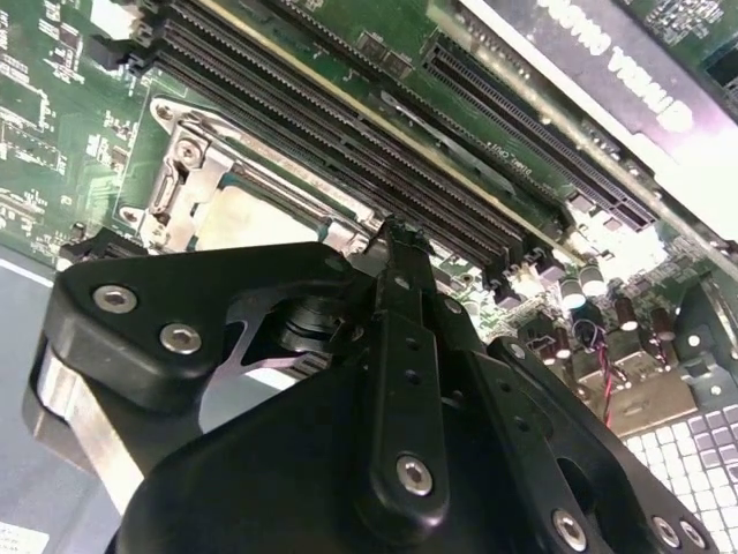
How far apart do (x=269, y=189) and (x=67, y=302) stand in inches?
3.99

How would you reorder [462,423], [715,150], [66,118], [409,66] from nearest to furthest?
[715,150]
[462,423]
[409,66]
[66,118]

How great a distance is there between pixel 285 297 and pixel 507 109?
3.12 inches

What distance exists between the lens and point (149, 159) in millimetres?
166

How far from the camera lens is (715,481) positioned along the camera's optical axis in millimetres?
151

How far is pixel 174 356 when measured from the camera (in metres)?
0.068

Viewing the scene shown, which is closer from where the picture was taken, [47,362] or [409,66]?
[47,362]

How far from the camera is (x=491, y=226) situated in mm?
162

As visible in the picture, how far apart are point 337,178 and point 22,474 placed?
0.165 meters

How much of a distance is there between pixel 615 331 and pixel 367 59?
0.488 ft

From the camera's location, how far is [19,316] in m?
0.202

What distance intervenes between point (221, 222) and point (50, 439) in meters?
0.105

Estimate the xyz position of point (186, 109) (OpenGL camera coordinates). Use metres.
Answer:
(-0.059, 0.054, -0.147)

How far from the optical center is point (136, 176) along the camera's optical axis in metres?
0.172

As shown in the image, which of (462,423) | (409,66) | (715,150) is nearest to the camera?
(715,150)

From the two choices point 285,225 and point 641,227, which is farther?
point 285,225

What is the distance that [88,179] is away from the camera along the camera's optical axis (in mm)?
177

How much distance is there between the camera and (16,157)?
17.4 centimetres

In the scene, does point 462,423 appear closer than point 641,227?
Yes

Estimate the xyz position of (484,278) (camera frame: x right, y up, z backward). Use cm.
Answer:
(4.3, -0.1, -16.8)

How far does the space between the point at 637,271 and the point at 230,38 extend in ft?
0.524

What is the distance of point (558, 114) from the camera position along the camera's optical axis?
0.062 m

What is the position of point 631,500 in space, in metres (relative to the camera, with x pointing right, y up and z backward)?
(0.047, -0.040, -0.080)
